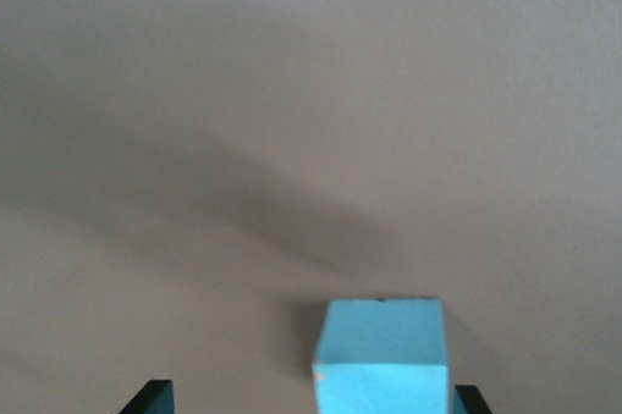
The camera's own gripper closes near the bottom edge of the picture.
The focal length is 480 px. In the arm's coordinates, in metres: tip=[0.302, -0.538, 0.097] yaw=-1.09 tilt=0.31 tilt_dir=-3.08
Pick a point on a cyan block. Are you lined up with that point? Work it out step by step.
Cyan block: at (383, 381)
Going straight down, the gripper lands at: (348, 274)
Gap right in the image ≈ 0.022 m
Gap up in the image ≈ -0.022 m
Image right, in the arm's axes = (cos(yaw), sin(yaw)) = (cos(-1.09), sin(-1.09)) = (0.462, -0.887)
Image up, in the arm's axes = (-sin(yaw), cos(yaw)) = (0.887, 0.462)
Move = gap right * image right + gap up * image up = 0.022 * (0.462, -0.887) + (-0.022) * (0.887, 0.462) = (-0.009, -0.030) m
Target = tip + move = (0.302, -0.538) + (-0.009, -0.030) = (0.293, -0.568) m
Distance to move = sqrt((-0.009)^2 + (-0.030)^2) = 0.031 m
Lined up (within 0.02 m)? 0.031 >= 0.02, so no
